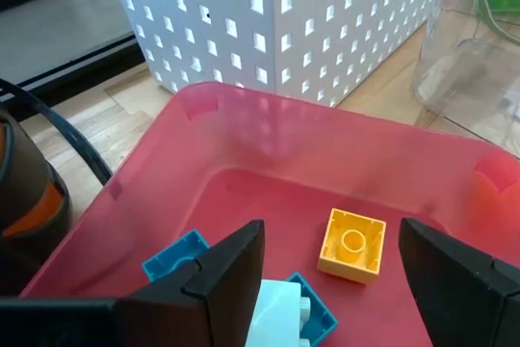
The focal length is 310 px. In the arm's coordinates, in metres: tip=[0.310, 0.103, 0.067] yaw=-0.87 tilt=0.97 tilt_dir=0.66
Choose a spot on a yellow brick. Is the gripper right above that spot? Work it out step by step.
Yellow brick: pixel (351, 245)
Going straight down, the gripper lands at: (315, 295)
Error right in the image ≈ 0.019 m
Error up in the image ≈ 0.022 m
Image right, in the arm's axes = (cos(yaw), sin(yaw)) = (cos(-0.87), sin(-0.87)) = (0.645, -0.764)
Image up, in the arm's axes = (-sin(yaw), cos(yaw)) = (0.764, 0.645)
Move = error right · image right + error up · image up = 0.019 · (0.645, -0.764) + 0.022 · (0.764, 0.645) = (0.029, 0.000) m
New position = tip + move = (0.310, 0.103) + (0.029, 0.000) = (0.339, 0.103) m
Length of the move = √(0.029² + 0.000²) = 0.029 m
Lined up (within 0.02 m)? 0.029 ≥ 0.02, so no
